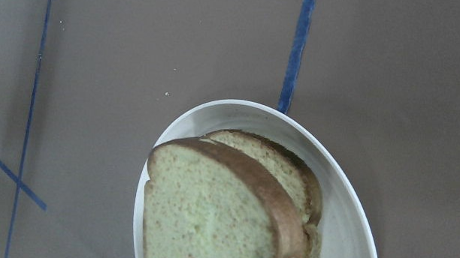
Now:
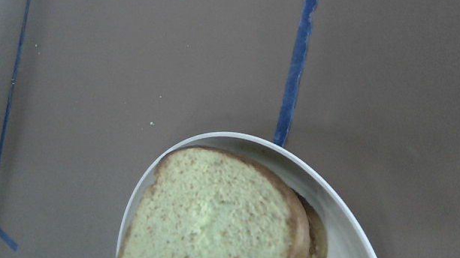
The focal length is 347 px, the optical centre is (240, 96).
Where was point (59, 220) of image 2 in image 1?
[84, 182]
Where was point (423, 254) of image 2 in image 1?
[408, 210]
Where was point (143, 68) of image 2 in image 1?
[159, 43]
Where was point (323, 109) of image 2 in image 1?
[323, 80]
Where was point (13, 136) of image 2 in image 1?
[41, 107]
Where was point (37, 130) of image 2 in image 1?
[63, 101]
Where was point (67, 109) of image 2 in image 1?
[90, 81]
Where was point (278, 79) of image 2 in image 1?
[282, 52]
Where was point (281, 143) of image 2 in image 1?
[284, 111]
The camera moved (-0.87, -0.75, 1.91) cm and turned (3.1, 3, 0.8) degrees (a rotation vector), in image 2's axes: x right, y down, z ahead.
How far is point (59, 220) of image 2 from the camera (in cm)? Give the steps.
Match in image 1: (84, 182)
Lens distortion: small
With the camera's turn undone = (84, 182) rotated by (-3.1, -3, -0.8) degrees = (60, 207)
Disparity in y = 207 − 220 = -13 px
Pixels from centre = 207 − 96 = 111 px
Depth = (focal length × move down − pixels from centre × move ahead) / disparity = (347 × (-0.75) − 111 × 1.91) / (-13) = (-260.25 − 212.01) / (-13) = -472.26 / (-13) = 36.3 cm
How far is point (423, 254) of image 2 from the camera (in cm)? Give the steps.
Match in image 1: (408, 210)
Lens distortion: small
With the camera's turn undone = (408, 210) rotated by (-3.1, -3, -0.8) degrees = (391, 226)
Disparity in x = 391 − 423 = -32 px
Pixels from centre = 391 − 240 = 151 px
Depth = (focal length × move right − pixels from centre × move ahead) / disparity = (347 × (-0.87) − 151 × 1.91) / (-32) = (-301.89 − 288.41) / (-32) = -590.3 / (-32) = 18.4 cm
